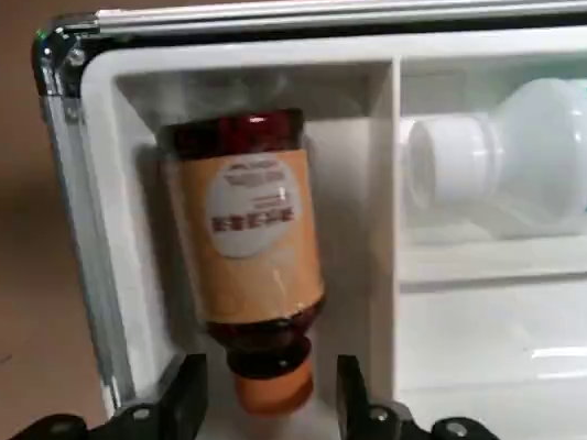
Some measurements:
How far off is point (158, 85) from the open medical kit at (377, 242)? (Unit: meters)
0.085

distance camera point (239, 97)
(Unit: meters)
0.139

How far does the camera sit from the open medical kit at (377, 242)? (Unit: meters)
0.147

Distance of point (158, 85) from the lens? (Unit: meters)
0.123

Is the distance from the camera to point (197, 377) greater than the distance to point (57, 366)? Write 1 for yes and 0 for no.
0

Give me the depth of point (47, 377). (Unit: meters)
0.259

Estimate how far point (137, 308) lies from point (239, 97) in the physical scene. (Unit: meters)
0.074

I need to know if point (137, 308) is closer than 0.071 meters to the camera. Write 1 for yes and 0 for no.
0

